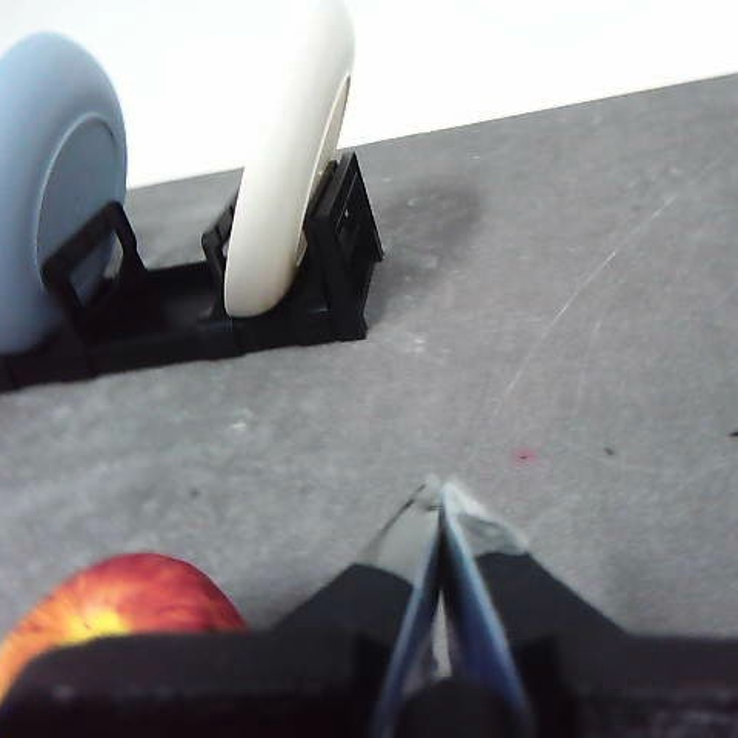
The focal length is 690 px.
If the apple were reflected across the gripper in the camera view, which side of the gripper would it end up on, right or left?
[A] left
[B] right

B

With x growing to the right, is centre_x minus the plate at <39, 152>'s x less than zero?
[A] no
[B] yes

A

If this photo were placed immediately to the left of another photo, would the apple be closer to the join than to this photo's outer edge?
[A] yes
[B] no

B

